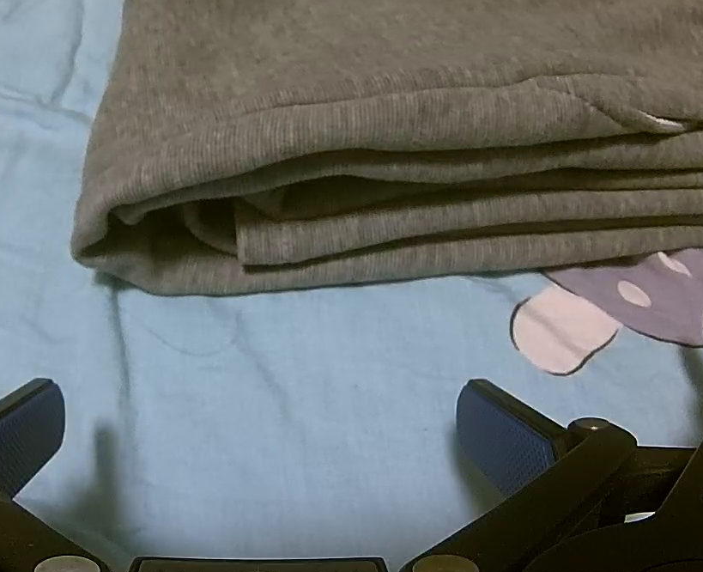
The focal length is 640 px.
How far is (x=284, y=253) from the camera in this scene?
0.203m

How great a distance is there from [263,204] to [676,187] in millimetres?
154

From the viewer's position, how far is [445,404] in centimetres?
19.4

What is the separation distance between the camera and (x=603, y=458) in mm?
90

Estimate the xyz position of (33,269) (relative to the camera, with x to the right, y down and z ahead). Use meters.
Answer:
(-0.112, -0.005, 0.209)

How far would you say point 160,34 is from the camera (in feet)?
0.713

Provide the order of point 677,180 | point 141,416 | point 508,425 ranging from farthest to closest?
point 677,180, point 141,416, point 508,425

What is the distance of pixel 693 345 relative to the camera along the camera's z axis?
210mm

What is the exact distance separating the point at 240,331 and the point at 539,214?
106 millimetres

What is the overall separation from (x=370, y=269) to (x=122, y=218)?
81mm

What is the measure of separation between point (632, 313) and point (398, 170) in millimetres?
103

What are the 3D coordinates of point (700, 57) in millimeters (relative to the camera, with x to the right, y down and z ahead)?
(151, -91, 232)

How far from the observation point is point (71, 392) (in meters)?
0.184

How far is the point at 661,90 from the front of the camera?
199 mm

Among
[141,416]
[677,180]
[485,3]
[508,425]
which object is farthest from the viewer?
[485,3]

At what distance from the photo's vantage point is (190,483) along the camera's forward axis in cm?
17.2

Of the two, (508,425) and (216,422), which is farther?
(216,422)

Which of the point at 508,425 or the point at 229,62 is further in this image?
the point at 229,62

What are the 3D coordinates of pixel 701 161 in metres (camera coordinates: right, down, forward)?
(0.134, -0.044, 0.215)

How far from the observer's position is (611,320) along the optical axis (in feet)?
0.705

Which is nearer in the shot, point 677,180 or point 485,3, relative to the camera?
point 677,180

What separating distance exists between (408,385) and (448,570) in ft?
0.422

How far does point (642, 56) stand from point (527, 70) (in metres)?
0.073
